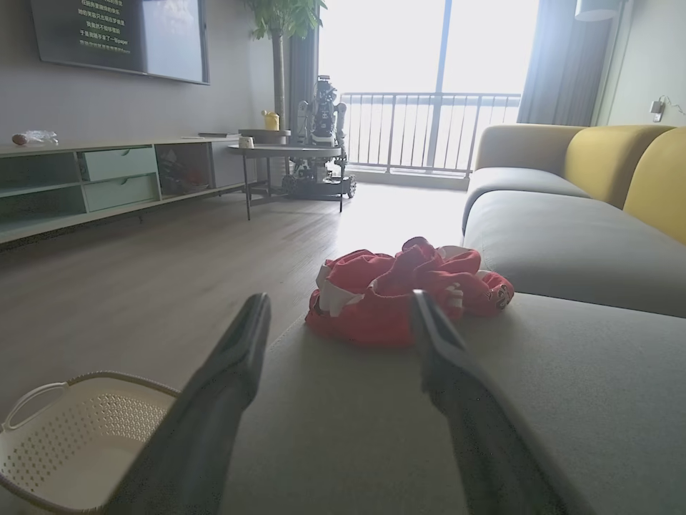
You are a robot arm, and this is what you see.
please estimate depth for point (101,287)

133.4 centimetres

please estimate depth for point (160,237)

189.6 centimetres

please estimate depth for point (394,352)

39.2 centimetres

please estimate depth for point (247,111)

307.2 centimetres

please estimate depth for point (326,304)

41.8 centimetres

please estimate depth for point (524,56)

315.4 centimetres

